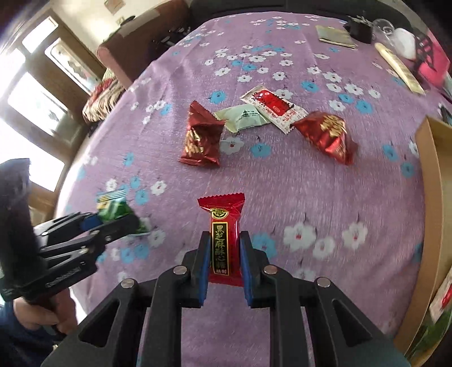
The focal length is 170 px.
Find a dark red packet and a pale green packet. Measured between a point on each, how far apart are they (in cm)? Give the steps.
Dark red packet: at (201, 145), depth ≈ 16.2 cm
Pale green packet: at (242, 116), depth ≈ 16.0 cm
Offset across the image ≈ 5.0 cm
Depth offset = 16.2 − 16.0 = 0.2 cm
Straight-line distance = √(offset across the image² + depth offset²) = √(5.0² + 0.2²) = 5.0 cm
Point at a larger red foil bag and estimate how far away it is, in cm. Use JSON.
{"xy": [225, 208], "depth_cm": 12.3}
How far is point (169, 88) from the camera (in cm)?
26.0
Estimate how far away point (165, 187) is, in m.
0.19
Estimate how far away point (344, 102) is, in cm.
15.3
